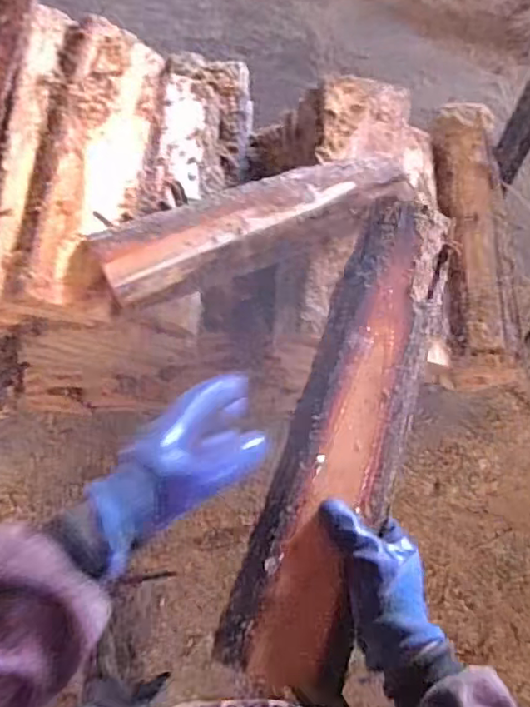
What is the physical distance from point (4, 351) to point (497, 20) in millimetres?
1751

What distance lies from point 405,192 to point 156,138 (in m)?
0.40

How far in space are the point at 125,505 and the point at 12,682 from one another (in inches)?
4.83

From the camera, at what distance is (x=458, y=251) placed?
115.8 centimetres

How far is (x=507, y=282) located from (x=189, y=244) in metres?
0.63

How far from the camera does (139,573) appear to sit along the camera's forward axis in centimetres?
131.1

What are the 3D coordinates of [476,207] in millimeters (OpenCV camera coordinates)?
(413, -278, 1191)

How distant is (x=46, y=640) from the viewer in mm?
379

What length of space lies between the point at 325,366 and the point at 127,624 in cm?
97.4

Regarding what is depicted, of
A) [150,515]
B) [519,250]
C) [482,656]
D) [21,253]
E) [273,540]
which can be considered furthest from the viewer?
[519,250]

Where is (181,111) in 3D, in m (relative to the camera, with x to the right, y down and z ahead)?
(-0.132, -0.389, 1.038)

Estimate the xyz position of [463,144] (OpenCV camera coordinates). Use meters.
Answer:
(0.401, -0.414, 1.245)

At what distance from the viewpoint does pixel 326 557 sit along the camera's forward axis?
0.51m

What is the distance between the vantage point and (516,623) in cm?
131.9

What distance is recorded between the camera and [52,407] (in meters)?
1.42

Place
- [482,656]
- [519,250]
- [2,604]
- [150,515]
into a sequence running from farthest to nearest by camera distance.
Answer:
[519,250]
[482,656]
[150,515]
[2,604]

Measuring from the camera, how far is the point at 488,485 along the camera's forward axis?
1.42 metres

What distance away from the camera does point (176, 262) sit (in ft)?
2.76

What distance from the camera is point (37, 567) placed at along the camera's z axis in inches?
14.61

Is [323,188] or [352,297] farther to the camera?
[323,188]

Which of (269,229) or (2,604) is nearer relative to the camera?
(2,604)

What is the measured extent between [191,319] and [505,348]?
0.58 meters

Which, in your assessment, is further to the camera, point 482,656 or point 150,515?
point 482,656
